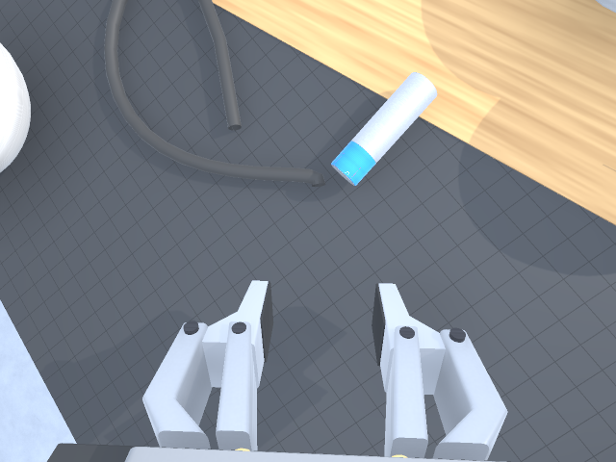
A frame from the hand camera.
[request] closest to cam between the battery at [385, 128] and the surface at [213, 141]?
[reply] The battery at [385, 128]
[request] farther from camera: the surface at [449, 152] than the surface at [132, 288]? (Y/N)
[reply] N
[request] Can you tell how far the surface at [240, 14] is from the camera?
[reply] Approx. 0.181 m
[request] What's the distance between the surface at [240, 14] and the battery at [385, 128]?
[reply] Approx. 0.098 m
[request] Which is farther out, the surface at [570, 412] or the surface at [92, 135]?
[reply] The surface at [92, 135]
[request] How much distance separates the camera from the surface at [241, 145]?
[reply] Approx. 0.177 m
